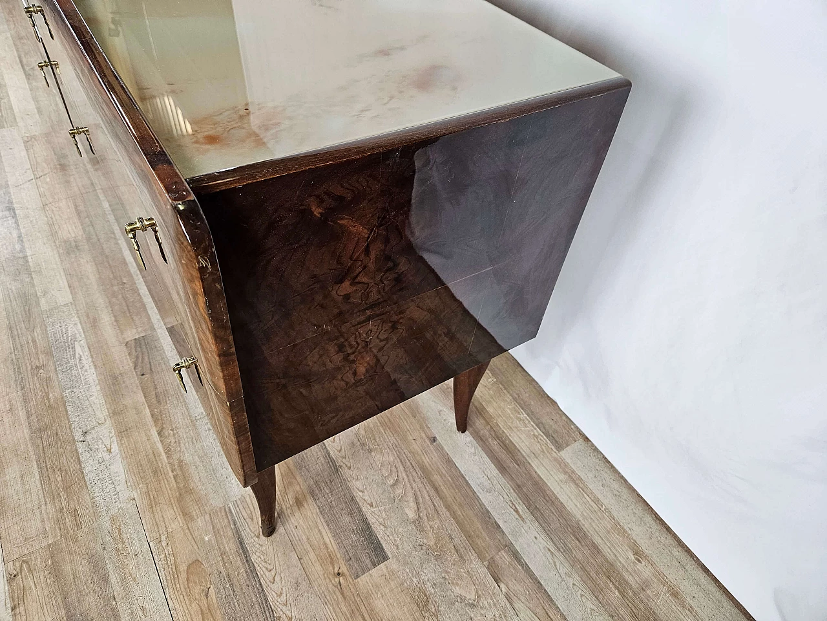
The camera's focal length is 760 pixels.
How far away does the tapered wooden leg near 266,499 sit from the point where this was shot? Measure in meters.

1.111 meters

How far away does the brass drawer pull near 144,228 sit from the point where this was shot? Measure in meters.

0.774 meters

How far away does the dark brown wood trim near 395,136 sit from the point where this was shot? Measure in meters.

0.753 meters

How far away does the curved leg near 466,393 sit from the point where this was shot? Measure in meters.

1.286 meters

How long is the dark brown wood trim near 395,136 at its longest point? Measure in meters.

0.440 meters

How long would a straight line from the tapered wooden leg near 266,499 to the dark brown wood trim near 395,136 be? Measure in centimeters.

60.4 centimeters

